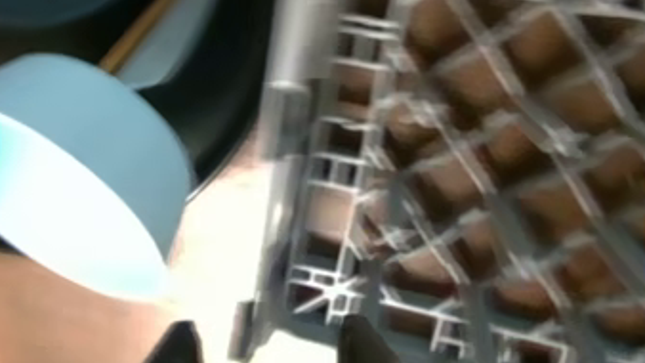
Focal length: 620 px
1. Of pixel (291, 285) and pixel (126, 157), which lies nearer to the camera?
pixel (126, 157)
2. How far is pixel (302, 79) from me, looking through this camera in centimetres? Round it. Say it as you would aloud.
twenty-six centimetres
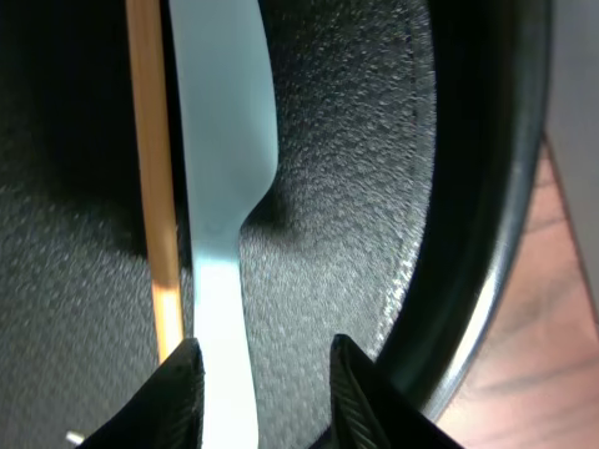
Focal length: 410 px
3. Of pixel (472, 395) and pixel (538, 62), which lies nearer to the camera?
pixel (538, 62)
4. How far is pixel (562, 180) from me, looking through this camera in centimetres? Round it. Say it as you would aloud.
twelve centimetres
